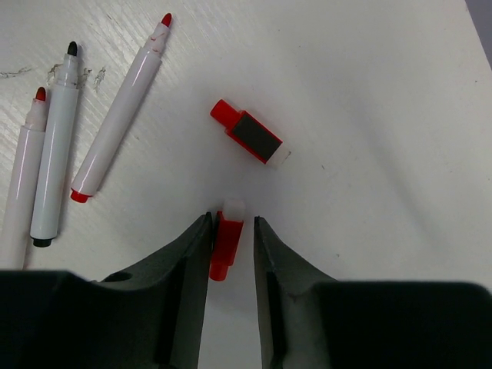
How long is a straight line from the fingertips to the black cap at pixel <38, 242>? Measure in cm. 8.7 cm.
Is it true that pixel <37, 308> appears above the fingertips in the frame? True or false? False.
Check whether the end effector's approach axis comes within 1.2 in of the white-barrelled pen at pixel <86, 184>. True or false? False.
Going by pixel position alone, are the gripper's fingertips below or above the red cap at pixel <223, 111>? Below.
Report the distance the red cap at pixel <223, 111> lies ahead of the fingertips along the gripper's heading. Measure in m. 0.028 m.
